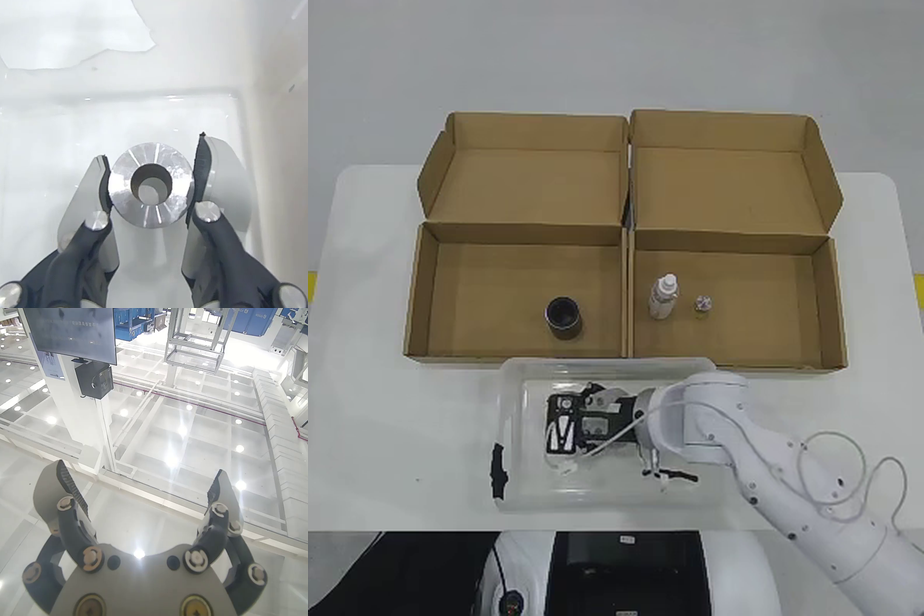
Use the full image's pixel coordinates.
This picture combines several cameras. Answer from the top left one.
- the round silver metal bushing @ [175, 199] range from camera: 10.6cm
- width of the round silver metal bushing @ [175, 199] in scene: 3.6cm
